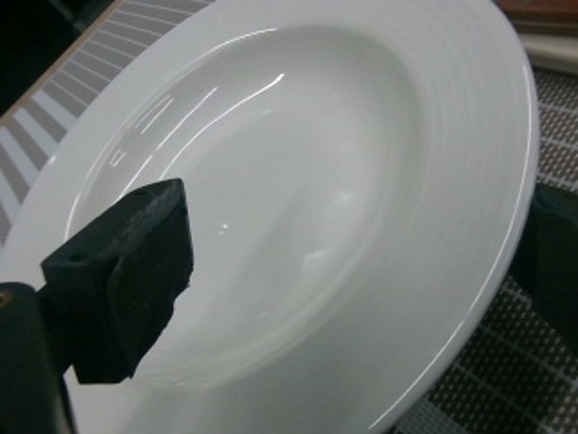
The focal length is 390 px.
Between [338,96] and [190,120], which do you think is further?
[190,120]

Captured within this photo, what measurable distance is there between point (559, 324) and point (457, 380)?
0.116 ft

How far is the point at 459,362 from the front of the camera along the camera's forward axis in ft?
0.33

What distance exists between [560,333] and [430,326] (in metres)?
0.03

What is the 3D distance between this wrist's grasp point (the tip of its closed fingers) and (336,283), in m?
0.02

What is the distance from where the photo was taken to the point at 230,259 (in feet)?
0.51

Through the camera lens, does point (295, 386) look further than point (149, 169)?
No

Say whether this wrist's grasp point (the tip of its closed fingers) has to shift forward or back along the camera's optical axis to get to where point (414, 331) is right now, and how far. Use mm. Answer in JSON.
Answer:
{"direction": "back", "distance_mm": 27}

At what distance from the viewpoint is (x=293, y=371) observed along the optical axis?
98 mm

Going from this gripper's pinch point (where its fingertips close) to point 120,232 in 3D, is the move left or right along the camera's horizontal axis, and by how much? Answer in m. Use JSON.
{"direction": "left", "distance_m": 0.052}

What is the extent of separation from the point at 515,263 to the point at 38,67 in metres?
1.75

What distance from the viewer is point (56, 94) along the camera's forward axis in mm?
353

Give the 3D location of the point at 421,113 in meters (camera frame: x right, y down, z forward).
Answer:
(0.042, -0.032, 0.119)

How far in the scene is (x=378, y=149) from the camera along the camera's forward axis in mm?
141

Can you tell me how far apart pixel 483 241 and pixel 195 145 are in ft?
0.49

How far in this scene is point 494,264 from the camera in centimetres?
7.9

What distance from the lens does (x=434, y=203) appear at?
10.1cm

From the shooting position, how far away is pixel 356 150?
0.15 m

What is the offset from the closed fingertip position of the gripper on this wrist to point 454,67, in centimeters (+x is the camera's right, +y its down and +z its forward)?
(3.0, -4.7, 0.3)

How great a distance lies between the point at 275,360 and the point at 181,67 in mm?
156

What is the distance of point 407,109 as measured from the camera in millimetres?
128

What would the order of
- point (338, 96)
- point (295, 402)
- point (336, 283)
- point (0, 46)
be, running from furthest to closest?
point (0, 46) > point (338, 96) > point (336, 283) > point (295, 402)

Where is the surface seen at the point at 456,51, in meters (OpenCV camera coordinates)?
(0.051, -0.050, 0.115)

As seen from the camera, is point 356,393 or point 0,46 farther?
point 0,46

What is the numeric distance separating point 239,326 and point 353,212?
55 mm

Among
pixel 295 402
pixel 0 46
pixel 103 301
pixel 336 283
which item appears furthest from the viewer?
pixel 0 46

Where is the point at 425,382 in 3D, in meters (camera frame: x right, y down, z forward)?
(0.027, 0.033, 0.076)
